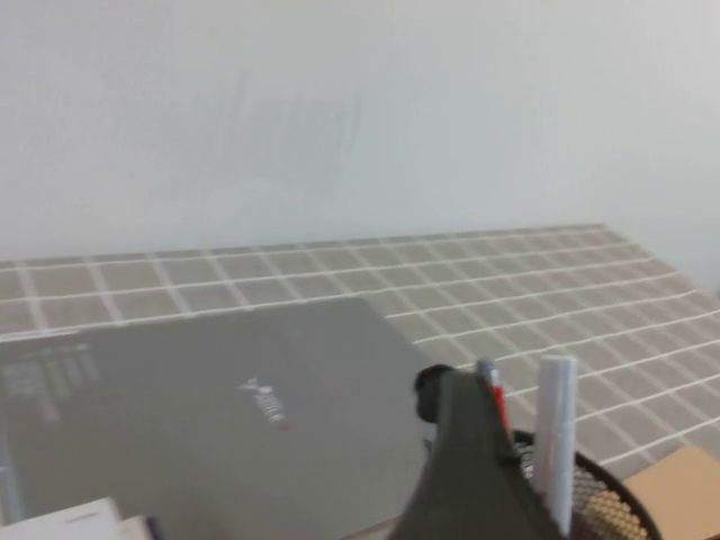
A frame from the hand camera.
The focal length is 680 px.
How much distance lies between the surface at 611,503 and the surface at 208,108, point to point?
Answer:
0.418 m
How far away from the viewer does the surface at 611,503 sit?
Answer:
0.275 m
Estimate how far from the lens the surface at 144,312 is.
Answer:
0.502 m
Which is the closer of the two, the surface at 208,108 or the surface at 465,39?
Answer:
the surface at 208,108
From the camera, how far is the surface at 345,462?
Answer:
0.399 m
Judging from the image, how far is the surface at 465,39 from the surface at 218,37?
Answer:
0.244 m
